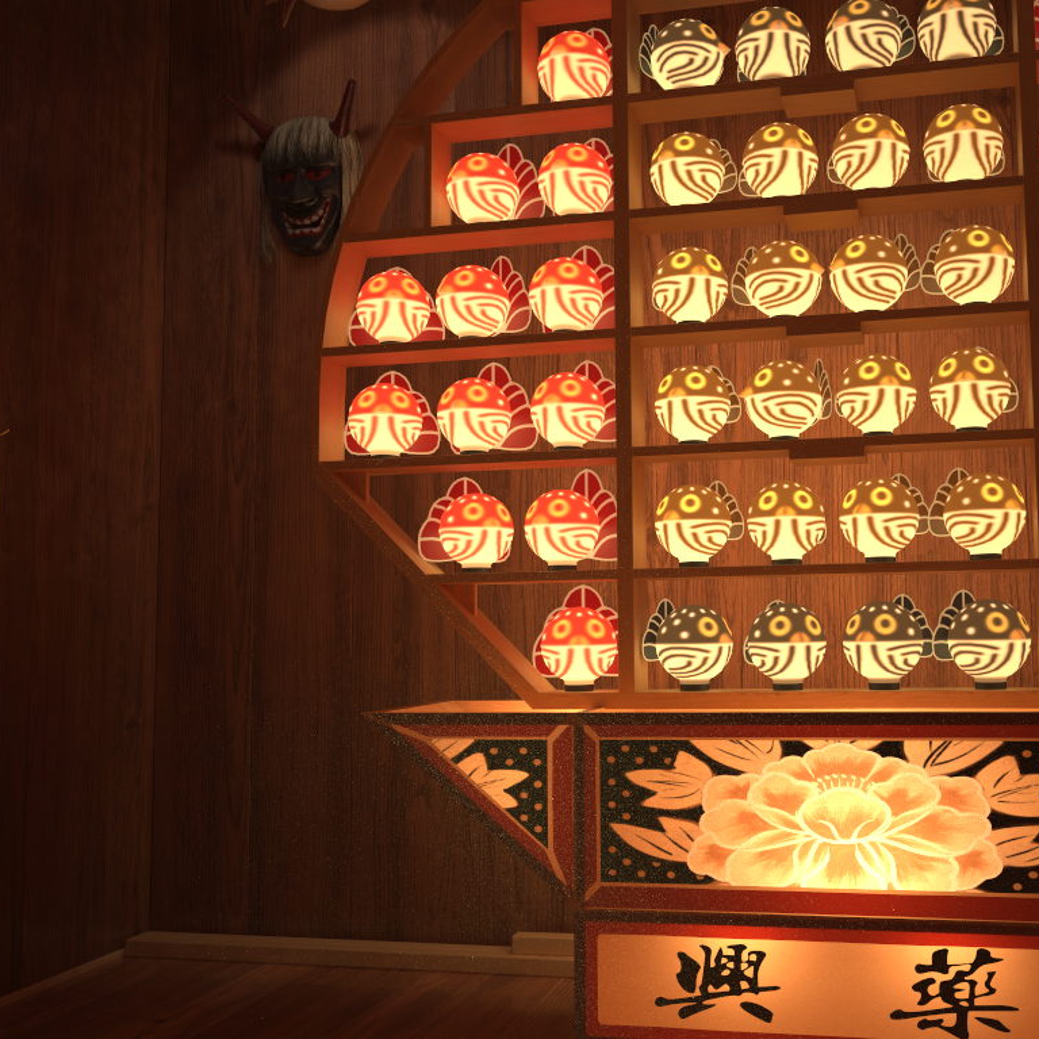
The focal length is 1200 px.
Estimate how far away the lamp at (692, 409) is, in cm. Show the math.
Edge pixels: (654, 404), (740, 404)
Actual size ≈ 15.8 cm
Size in the image = 740 - 654 = 86 px
Depth = focal length * actual size / size in the image = 1200 * 15.8 / 86 = 220.5 cm
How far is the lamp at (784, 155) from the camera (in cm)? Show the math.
Edge pixels: (741, 159), (818, 159)
Actual size ≈ 14.2 cm
Size in the image = 818 - 741 = 77 px
Depth = focal length * actual size / size in the image = 1200 * 14.2 / 77 = 221.3 cm
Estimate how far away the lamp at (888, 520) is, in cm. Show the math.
Edge pixels: (839, 520), (926, 520)
Actual size ≈ 15.4 cm
Size in the image = 926 - 839 = 87 px
Depth = focal length * actual size / size in the image = 1200 * 15.4 / 87 = 212.4 cm
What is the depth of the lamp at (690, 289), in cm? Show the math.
Edge pixels: (651, 285), (729, 285)
Actual size ≈ 14.2 cm
Size in the image = 729 - 651 = 78 px
Depth = focal length * actual size / size in the image = 1200 * 14.2 / 78 = 218.5 cm
